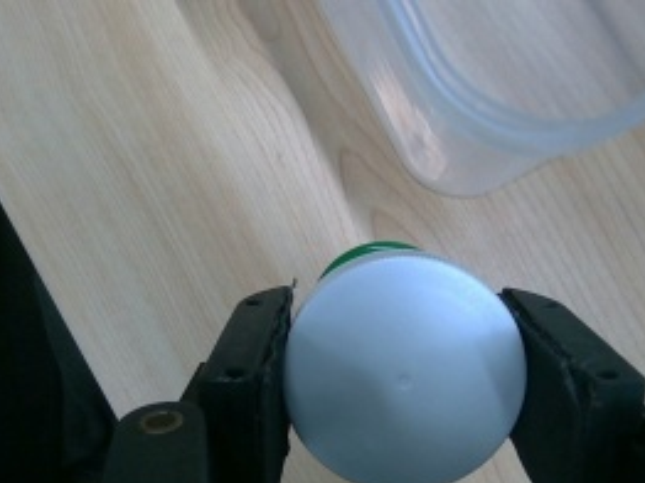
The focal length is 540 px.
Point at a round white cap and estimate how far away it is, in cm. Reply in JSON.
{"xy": [402, 373], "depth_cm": 8.5}
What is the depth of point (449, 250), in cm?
21.7
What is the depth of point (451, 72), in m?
0.216
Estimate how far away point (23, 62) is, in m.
0.218
